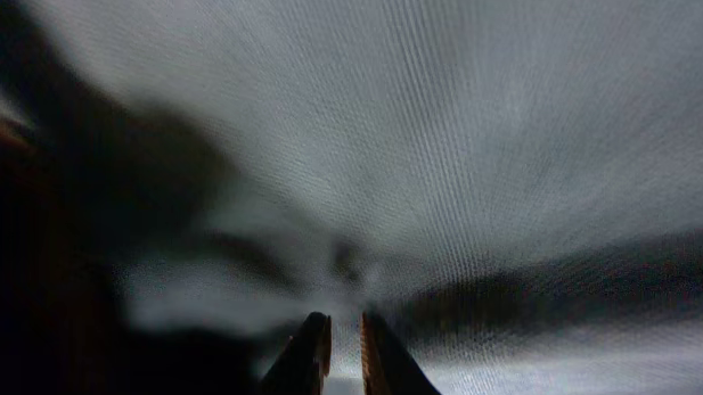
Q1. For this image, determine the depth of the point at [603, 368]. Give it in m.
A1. 0.089 m

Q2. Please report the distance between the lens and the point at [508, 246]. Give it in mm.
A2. 77 mm

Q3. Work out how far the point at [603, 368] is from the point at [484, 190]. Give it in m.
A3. 0.058 m

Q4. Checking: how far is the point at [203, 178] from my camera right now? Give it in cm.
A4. 9.1 cm

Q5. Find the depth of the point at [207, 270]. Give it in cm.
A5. 11.4 cm

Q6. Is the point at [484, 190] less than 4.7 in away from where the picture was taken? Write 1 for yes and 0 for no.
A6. 1

